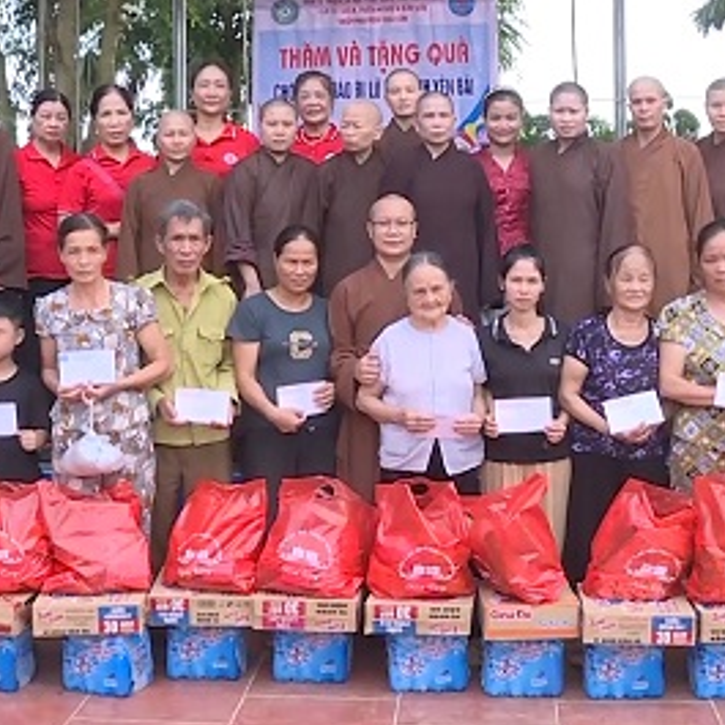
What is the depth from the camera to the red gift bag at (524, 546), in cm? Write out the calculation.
Edge pixels: (529, 475), (551, 603)
Physical size across the line of sight ~ 37.9 cm
Apparent size = sqrt((551 - 529)**2 + (603 - 475)**2) = 130 px
Focal length ~ 1370 px
Distance from the camera = focal length * physical size / apparent size = 1370 * 37.9 / 130 = 399.4 cm
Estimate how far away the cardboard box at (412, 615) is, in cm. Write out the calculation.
Edge pixels: (363, 615), (473, 616)
Physical size across the line of sight ~ 31.8 cm
Apparent size = sqrt((473 - 363)**2 + (616 - 615)**2) = 110 px
Distance from the camera = focal length * physical size / apparent size = 1370 * 31.8 / 110 = 396.1 cm
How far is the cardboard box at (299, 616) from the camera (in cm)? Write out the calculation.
Edge pixels: (251, 612), (360, 614)
Physical size across the line of sight ~ 31.7 cm
Apparent size = sqrt((360 - 251)**2 + (614 - 612)**2) = 109 px
Distance from the camera = focal length * physical size / apparent size = 1370 * 31.7 / 109 = 398.4 cm
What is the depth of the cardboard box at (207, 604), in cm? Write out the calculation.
Edge pixels: (149, 604), (254, 606)
Physical size across the line of sight ~ 31.2 cm
Apparent size = sqrt((254 - 149)**2 + (606 - 604)**2) = 105 px
Distance from the camera = focal length * physical size / apparent size = 1370 * 31.2 / 105 = 407.1 cm
